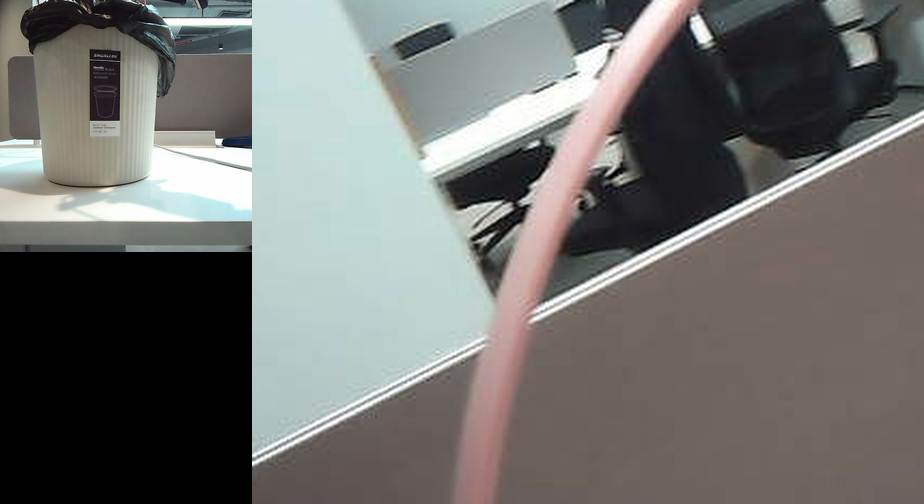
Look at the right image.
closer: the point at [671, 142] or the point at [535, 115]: The point at [671, 142].
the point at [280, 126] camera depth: 2.1 metres.
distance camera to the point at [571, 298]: 0.5 metres.
